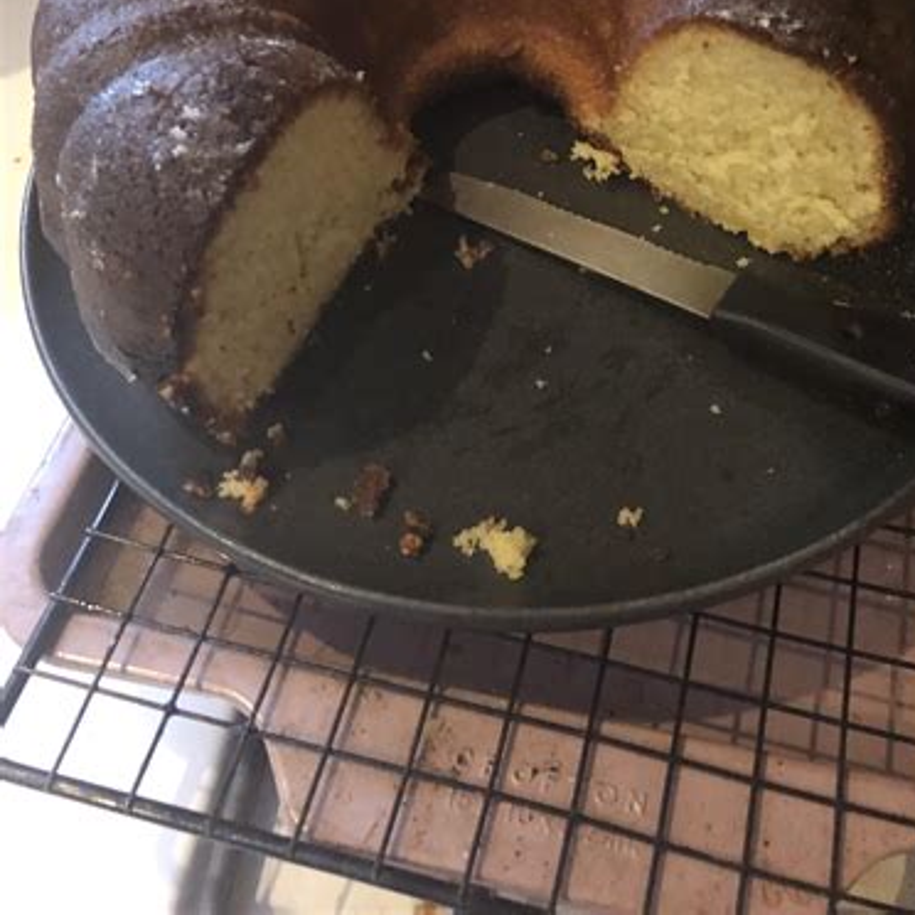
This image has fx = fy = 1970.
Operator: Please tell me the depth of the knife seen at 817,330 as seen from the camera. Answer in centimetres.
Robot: Roughly 53.4 centimetres from the viewpoint.
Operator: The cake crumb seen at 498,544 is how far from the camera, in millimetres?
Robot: The cake crumb seen at 498,544 sits about 511 millimetres away.
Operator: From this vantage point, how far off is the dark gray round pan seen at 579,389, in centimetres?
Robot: The dark gray round pan seen at 579,389 sits about 54.8 centimetres away.
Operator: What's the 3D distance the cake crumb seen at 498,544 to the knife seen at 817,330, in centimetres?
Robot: Estimated: 10.4 centimetres.
